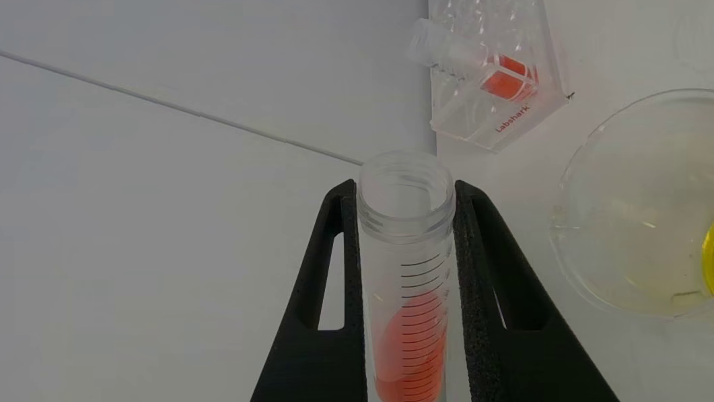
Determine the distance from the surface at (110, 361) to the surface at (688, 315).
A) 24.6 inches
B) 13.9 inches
B
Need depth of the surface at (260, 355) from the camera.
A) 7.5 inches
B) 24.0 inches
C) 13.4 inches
C
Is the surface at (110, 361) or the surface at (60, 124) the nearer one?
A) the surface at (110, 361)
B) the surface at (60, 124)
A
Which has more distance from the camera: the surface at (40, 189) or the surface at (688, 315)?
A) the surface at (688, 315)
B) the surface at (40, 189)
B
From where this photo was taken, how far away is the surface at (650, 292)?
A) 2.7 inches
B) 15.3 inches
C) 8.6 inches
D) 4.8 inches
C
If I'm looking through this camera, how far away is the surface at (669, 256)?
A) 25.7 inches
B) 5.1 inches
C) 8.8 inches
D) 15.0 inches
C
